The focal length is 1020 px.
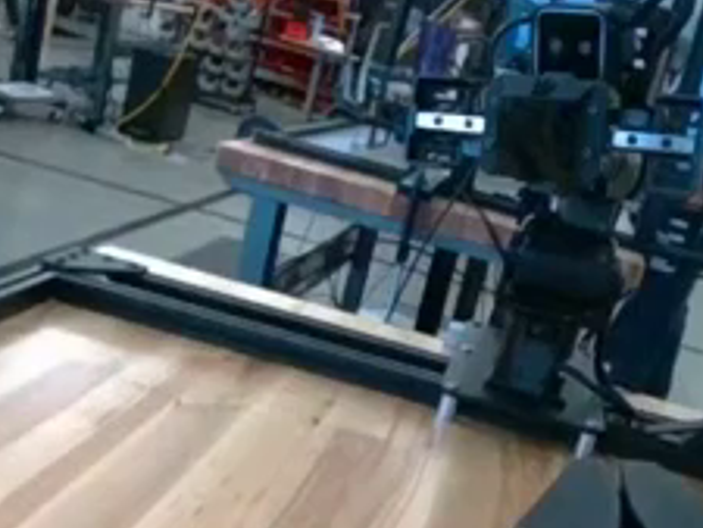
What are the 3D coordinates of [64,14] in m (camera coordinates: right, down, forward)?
(-1.375, -1.222, 5.430)

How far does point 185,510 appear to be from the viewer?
534 millimetres

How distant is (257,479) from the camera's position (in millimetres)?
586

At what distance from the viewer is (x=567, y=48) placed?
645mm

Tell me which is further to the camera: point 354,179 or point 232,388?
point 354,179

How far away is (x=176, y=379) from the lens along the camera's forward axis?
2.309 ft

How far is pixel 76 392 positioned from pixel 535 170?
314 mm

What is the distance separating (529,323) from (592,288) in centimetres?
5.6

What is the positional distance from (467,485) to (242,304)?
0.30 meters

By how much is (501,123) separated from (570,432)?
0.783 ft

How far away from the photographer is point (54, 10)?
5.43 meters

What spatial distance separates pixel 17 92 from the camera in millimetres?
5307

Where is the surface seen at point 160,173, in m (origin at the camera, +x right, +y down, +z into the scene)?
(-0.871, -0.420, 5.099)

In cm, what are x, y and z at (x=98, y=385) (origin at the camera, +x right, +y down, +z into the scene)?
(-15.4, 7.7, 66.7)

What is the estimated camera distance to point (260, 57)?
5.10 meters

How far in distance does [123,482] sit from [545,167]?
1.007 feet

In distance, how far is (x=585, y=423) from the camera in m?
0.72

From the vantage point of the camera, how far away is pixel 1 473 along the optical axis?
0.54m
